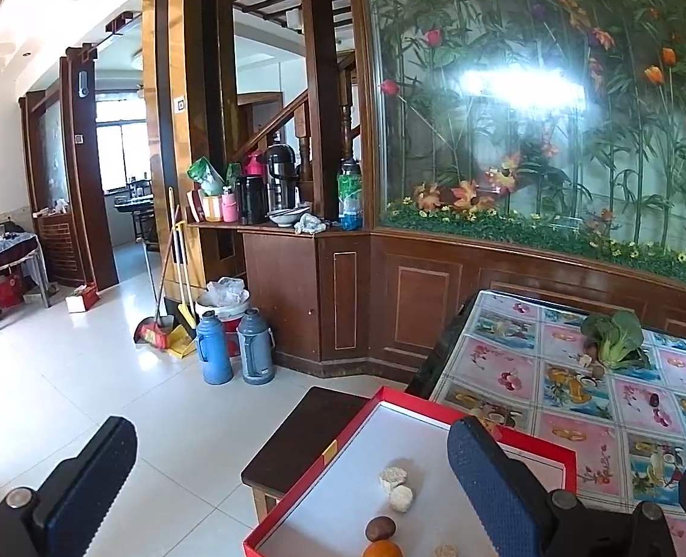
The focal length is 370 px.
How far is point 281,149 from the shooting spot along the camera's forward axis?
5.938ft

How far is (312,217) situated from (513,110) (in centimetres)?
98.5

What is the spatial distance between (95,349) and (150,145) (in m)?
1.360

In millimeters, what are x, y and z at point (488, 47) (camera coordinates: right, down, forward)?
(625, -948, 1218)

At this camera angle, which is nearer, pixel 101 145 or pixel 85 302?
pixel 85 302

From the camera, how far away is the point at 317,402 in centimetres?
87.4

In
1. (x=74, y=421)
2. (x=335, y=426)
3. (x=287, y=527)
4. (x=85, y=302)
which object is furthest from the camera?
(x=85, y=302)

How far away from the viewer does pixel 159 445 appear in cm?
127.3

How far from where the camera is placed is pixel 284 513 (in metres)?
0.273

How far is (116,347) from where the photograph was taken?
6.580 feet

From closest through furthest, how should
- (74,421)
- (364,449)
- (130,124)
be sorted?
1. (364,449)
2. (74,421)
3. (130,124)

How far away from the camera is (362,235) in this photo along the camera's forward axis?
1.611 m

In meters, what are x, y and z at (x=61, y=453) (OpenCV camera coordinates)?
(-1.190, 0.736, 1.109)

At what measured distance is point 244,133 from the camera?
84.08 inches

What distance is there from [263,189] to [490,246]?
42.07 inches

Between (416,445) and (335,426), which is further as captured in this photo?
(335,426)

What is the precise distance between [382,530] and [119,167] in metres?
5.538

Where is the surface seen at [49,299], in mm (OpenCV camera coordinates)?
(-2853, 137, 2782)

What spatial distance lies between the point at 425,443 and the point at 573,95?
146.3 centimetres

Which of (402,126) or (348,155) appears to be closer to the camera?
(402,126)

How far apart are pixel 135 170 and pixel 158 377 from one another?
164.69 inches

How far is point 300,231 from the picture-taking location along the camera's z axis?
1564mm

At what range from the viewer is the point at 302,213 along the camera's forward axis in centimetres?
162.0
